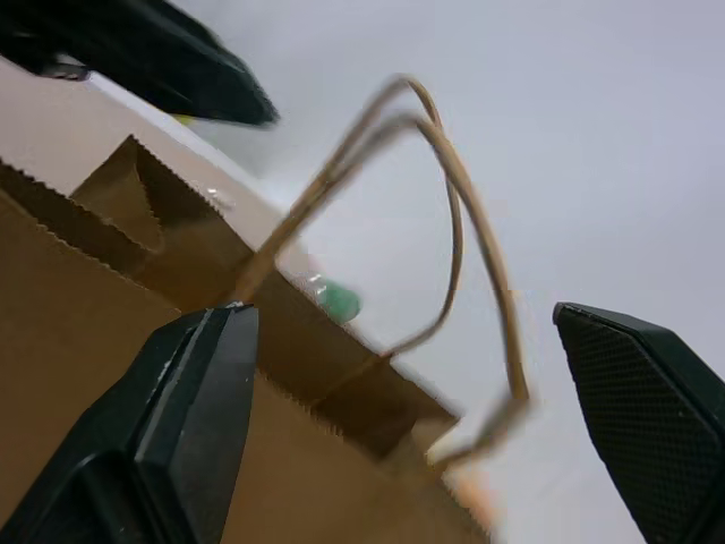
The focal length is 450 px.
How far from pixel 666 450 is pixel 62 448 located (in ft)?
0.283

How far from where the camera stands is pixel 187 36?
129 millimetres

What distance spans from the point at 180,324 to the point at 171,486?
3.0 cm

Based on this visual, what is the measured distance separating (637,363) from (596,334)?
12 millimetres

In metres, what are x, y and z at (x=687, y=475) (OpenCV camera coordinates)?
(0.047, 0.029, 0.064)

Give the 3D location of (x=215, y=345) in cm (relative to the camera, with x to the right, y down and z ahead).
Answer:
(-2.3, 1.2, 7.3)

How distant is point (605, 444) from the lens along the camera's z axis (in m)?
0.084

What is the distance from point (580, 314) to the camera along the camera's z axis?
0.092 metres

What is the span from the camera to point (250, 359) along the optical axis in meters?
0.096

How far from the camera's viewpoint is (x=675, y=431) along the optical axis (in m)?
0.066

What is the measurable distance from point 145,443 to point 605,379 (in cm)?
7.9

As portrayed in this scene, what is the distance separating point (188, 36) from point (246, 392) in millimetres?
104

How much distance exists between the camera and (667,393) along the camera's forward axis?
0.067 metres

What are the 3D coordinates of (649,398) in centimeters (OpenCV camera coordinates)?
(4.7, 2.0, 7.1)

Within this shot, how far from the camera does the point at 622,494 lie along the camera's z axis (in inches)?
3.10

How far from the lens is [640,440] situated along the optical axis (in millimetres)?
74

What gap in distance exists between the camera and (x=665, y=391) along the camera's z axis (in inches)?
2.65
